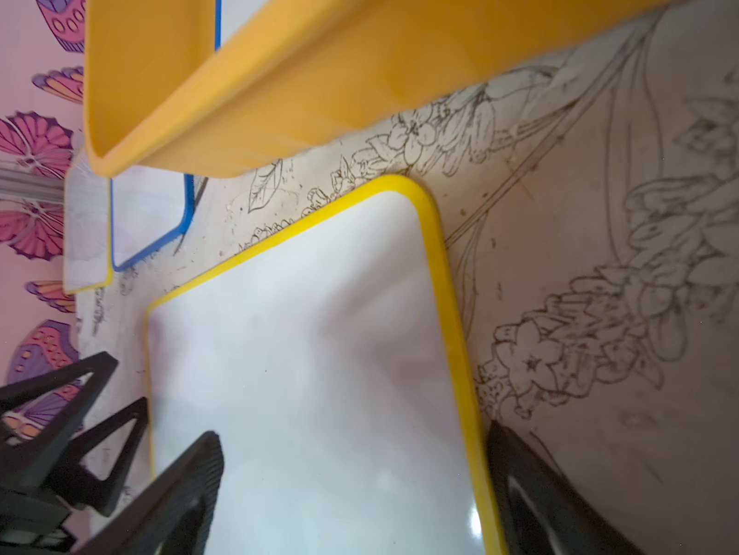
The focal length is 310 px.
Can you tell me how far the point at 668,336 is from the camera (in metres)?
0.078

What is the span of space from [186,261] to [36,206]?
61.9cm

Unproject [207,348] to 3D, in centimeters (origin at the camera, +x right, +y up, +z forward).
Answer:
(-11.6, -4.7, 21.7)

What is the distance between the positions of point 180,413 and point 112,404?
20.2 cm

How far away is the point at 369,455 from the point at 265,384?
74 millimetres

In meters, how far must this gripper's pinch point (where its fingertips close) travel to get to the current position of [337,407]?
0.047

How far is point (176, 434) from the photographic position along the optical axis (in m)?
0.247

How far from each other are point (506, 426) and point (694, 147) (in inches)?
3.21

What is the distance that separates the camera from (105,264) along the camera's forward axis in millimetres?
378

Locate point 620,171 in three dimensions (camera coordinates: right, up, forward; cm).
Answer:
(6.4, 2.5, 8.3)

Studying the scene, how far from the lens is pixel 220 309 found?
207 millimetres

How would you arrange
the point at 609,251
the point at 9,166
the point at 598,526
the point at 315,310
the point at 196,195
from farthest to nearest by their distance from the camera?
the point at 9,166 > the point at 196,195 > the point at 315,310 > the point at 609,251 > the point at 598,526

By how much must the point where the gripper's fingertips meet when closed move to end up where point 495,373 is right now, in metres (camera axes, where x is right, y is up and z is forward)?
(0.044, 0.021, 0.005)

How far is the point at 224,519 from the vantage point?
19.8 centimetres

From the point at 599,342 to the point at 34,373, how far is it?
2.453 ft

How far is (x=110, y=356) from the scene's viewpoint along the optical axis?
0.215 m

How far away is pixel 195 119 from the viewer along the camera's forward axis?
0.082m

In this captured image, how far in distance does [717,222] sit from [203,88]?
4.82 inches

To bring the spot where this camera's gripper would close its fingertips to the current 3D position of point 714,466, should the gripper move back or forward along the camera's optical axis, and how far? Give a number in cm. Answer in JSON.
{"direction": "back", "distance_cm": 2.2}

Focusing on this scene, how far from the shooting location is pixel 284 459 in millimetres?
163

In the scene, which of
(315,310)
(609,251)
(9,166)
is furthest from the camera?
(9,166)

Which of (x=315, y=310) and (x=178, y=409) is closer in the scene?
(x=315, y=310)

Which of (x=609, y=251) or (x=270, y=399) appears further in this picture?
(x=270, y=399)

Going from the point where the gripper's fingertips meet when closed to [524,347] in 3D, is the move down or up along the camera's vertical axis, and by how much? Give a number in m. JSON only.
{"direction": "up", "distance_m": 0.030}

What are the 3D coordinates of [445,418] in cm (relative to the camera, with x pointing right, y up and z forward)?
(2.6, -4.6, 11.1)

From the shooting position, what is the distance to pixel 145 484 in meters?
0.287

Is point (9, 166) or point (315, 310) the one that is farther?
point (9, 166)
